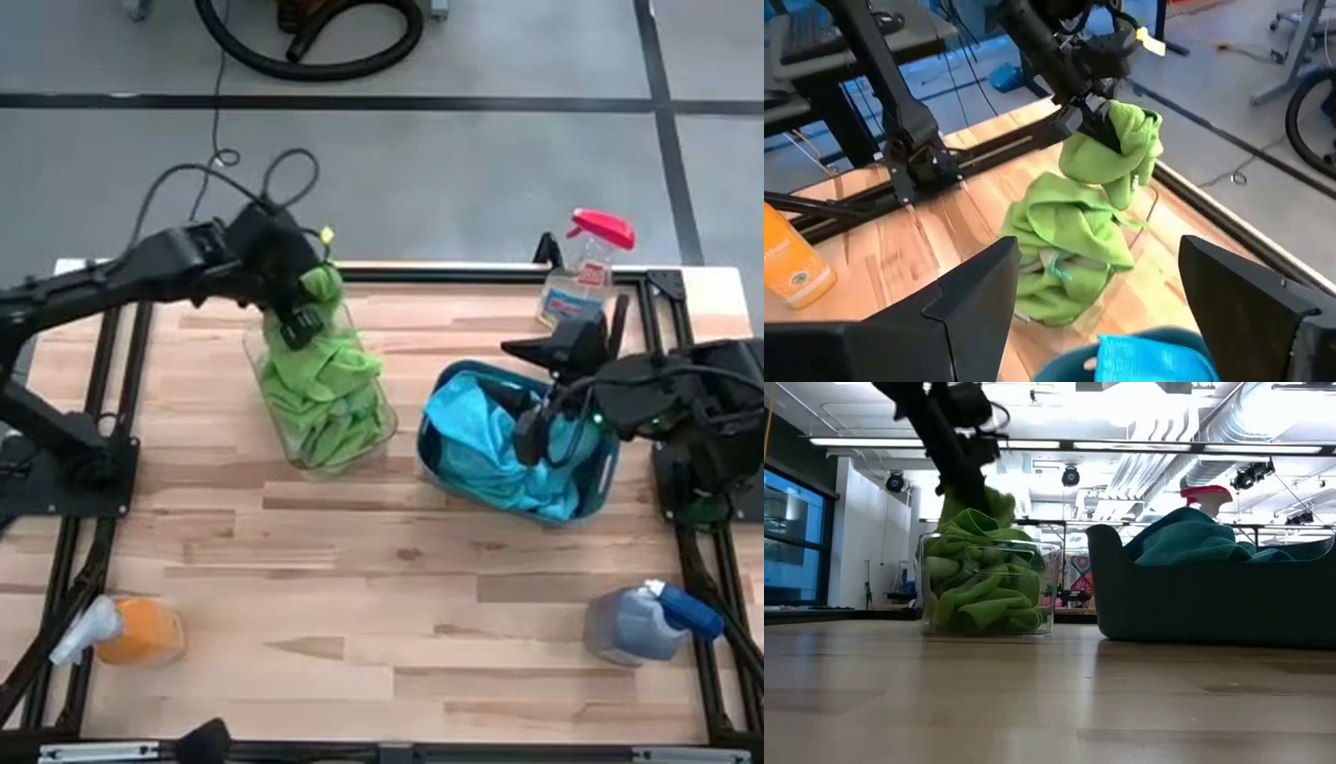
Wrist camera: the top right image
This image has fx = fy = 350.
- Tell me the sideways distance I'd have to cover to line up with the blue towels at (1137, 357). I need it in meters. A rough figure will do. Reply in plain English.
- The side-to-side move that centers the gripper on the blue towels at (1137, 357) is 0.05 m right.
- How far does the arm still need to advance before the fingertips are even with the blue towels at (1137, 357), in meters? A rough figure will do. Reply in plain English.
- Only counting the approach direction, the blue towels at (1137, 357) is forward of the fingertip plane by 0.15 m.
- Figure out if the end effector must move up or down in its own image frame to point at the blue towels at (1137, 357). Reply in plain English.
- In the wrist camera image, pointing straight at the blue towels at (1137, 357) requires the gripper to move down.
